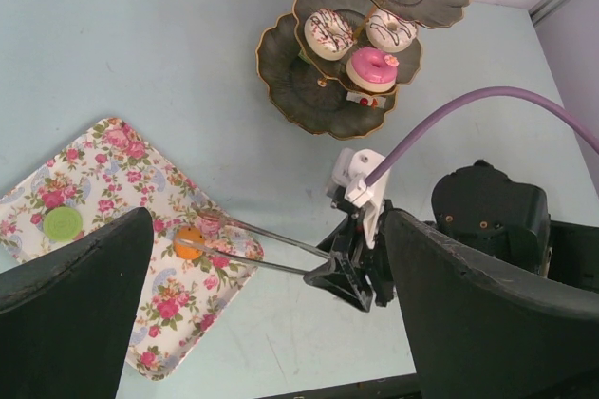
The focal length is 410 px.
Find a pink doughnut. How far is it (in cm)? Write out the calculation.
Position in the image: (370, 66)
Endpoints: (349, 60), (395, 79)
Size in pixels = √((395 − 349)² + (79 − 60)²) = 50 px
Real size ≈ 6.5 cm
Depth = focal length × real size ÷ size in pixels = 410 × 6.5 ÷ 50 = 53.3 cm
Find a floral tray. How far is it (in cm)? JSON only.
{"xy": [107, 176], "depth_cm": 54.9}
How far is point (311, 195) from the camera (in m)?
0.62
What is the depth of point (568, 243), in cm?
30.2
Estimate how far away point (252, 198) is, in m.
0.60
